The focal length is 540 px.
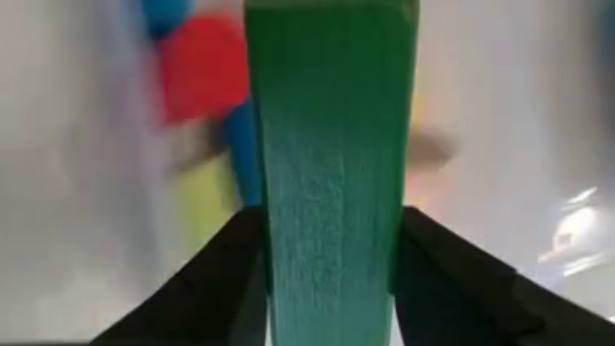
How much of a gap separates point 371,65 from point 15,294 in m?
0.169

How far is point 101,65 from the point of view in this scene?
202mm

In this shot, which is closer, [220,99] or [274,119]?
[274,119]

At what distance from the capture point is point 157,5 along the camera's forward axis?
18.0 cm

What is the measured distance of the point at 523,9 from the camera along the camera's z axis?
0.325m

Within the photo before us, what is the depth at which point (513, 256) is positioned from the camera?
32.0cm

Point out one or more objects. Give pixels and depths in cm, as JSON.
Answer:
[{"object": "green block", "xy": [330, 160], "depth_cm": 8.7}]

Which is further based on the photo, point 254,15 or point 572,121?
point 572,121

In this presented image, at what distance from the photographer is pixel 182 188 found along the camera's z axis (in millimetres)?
187

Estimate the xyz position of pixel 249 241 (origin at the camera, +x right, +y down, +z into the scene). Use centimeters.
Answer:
(-1.0, 1.1, 8.8)

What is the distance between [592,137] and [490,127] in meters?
0.094

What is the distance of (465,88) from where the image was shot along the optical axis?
301 millimetres

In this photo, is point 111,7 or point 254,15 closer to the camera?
point 254,15

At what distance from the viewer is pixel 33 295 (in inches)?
7.52

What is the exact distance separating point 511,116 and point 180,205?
0.215 m

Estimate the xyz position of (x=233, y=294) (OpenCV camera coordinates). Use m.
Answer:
(-0.010, 0.016, 0.070)

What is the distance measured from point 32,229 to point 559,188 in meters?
0.297

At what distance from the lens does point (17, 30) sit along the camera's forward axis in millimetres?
187
